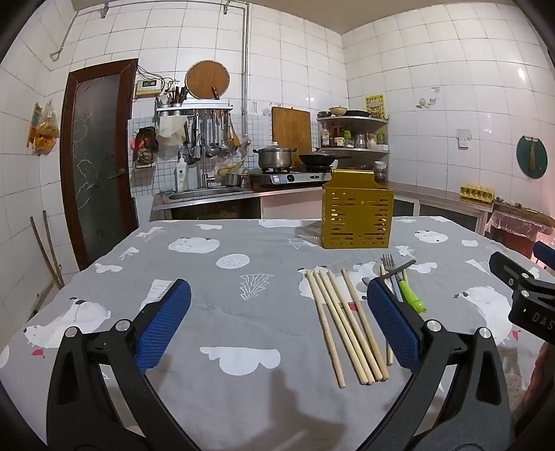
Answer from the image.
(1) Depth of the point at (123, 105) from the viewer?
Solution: 1.1 meters.
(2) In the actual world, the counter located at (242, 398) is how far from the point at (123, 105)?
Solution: 1.8 meters.
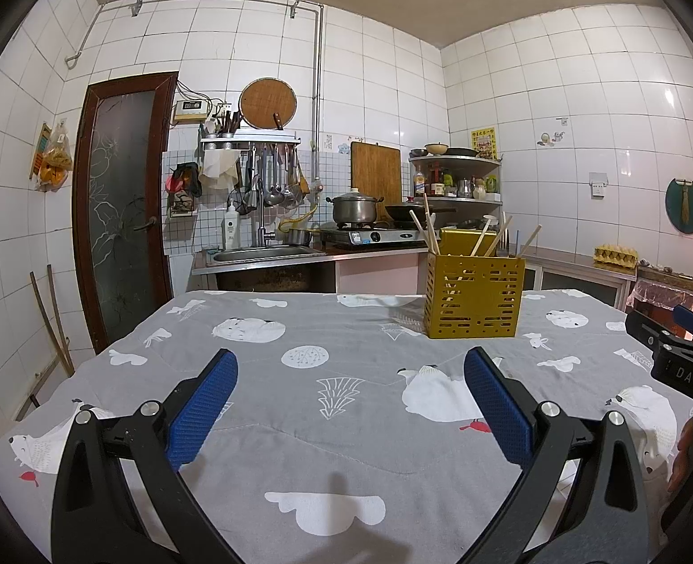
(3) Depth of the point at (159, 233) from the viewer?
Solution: 1.3 meters.
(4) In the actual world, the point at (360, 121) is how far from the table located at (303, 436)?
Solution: 2.0 meters.
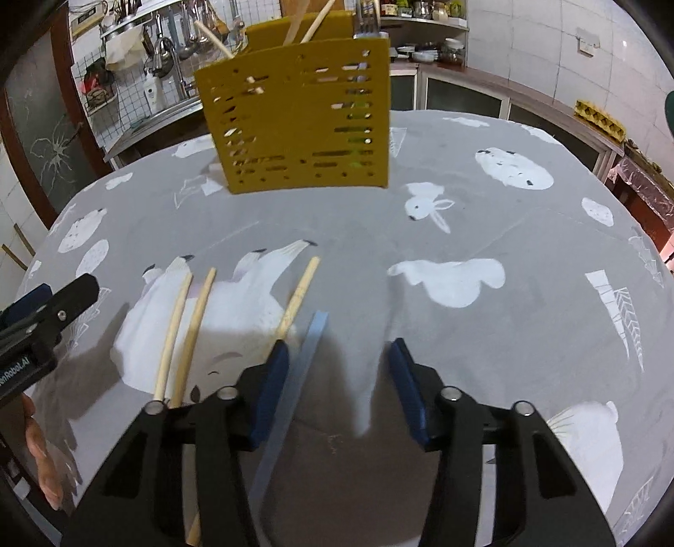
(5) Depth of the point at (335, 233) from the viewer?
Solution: 0.2 meters.
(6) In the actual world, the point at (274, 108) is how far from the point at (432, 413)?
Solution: 0.2 meters.
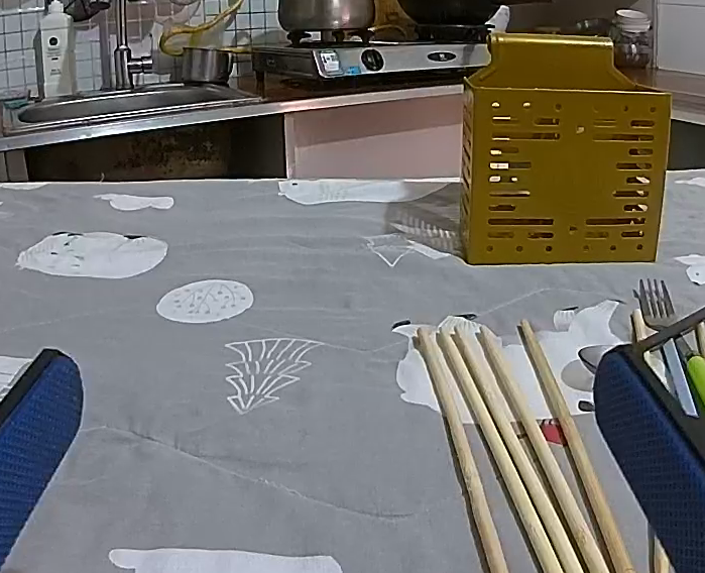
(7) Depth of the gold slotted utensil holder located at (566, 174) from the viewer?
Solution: 0.4 meters.
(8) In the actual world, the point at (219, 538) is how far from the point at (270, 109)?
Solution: 1.1 meters.
